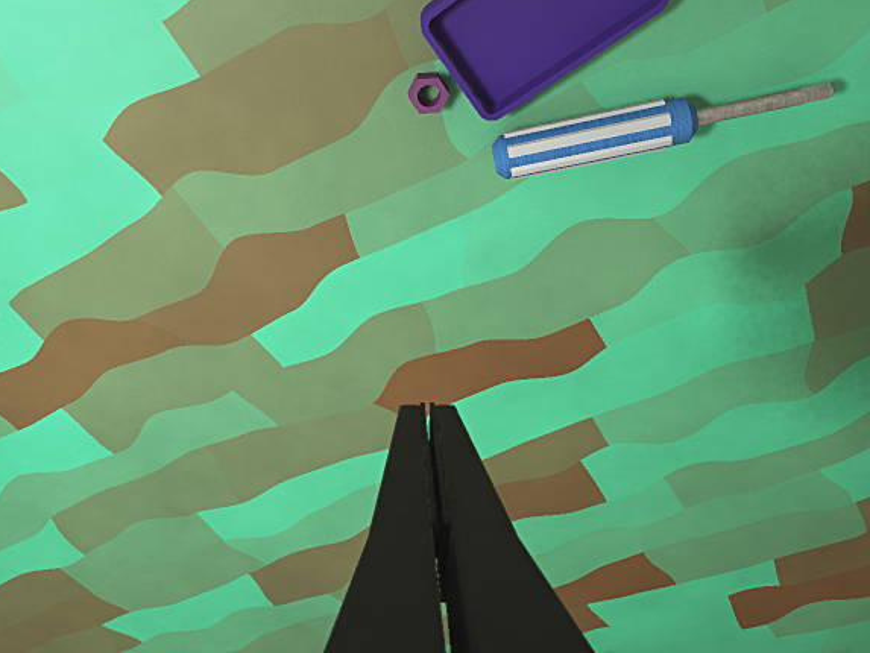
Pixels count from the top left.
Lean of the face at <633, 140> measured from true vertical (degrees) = 82°
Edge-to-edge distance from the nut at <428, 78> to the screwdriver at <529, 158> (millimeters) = 23 mm
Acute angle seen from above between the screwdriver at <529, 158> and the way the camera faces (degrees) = 82°
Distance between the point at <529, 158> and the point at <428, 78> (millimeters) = 46 mm
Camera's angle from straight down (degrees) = 38°
